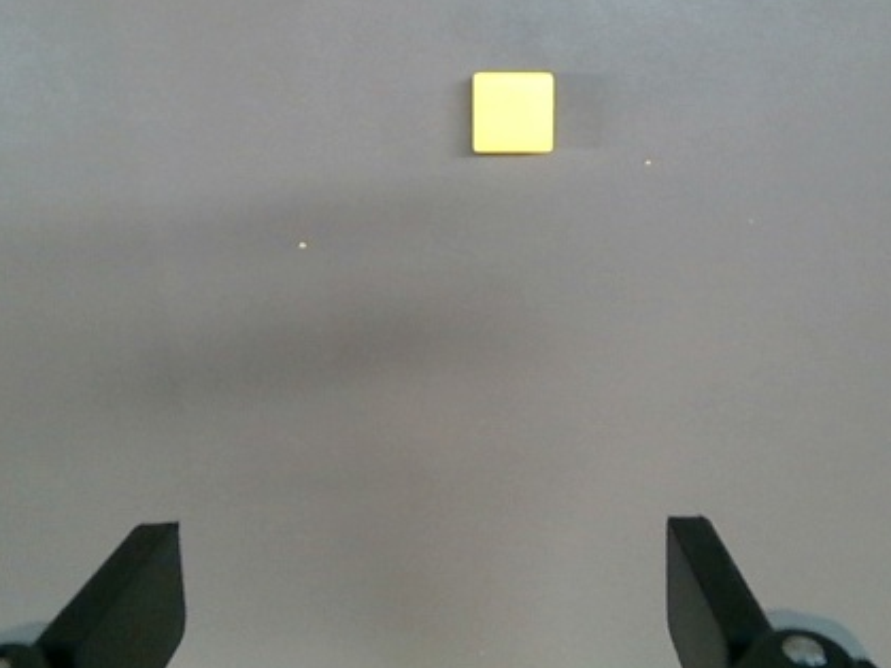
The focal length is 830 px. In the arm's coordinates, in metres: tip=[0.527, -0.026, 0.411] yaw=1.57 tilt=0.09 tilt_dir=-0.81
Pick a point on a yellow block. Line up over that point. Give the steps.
Yellow block: at (513, 103)
Where the gripper would land: (496, 215)
Error right in the picture ~ 0.013 m
Error up in the picture ~ 0.077 m
Picture right, in the arm's axes = (cos(yaw), sin(yaw)) = (cos(1.57), sin(1.57)) = (0.001, 1.000)
Picture up, in the arm's axes = (-sin(yaw), cos(yaw)) = (-1.000, 0.001)
Move = error right * picture right + error up * picture up = 0.013 * (0.001, 1.000) + 0.077 * (-1.000, 0.001) = (-0.077, 0.013) m
Goal = tip + move = (0.527, -0.026) + (-0.077, 0.013) = (0.450, -0.013) m
Distance to move = sqrt((-0.077)**2 + 0.013**2) = 0.078 m
Lined up already (within 0.02 m)? 0.078 >= 0.02, so no
